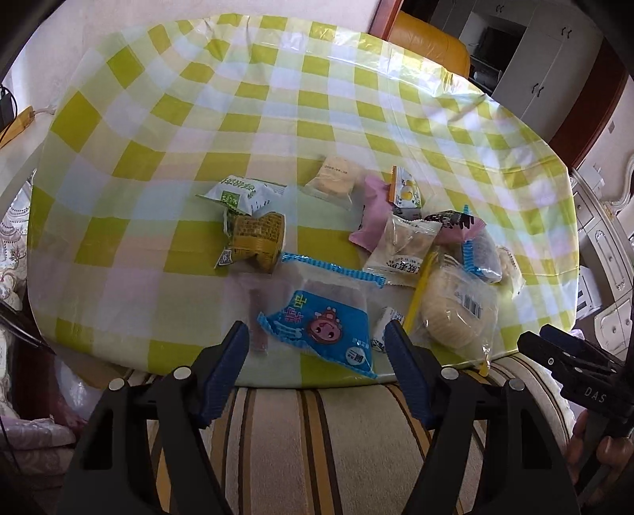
Along the viewing direction, how far away is pixel (134, 180)? Give it in m.
=> around 0.206 m
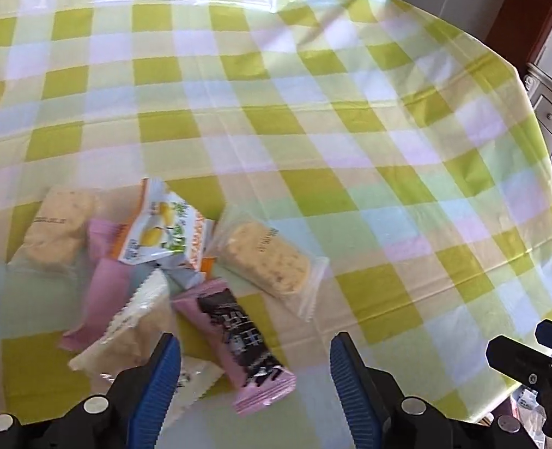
Along the viewing direction, how far away is pixel (491, 135)? Give it in m.
=> around 0.362 m
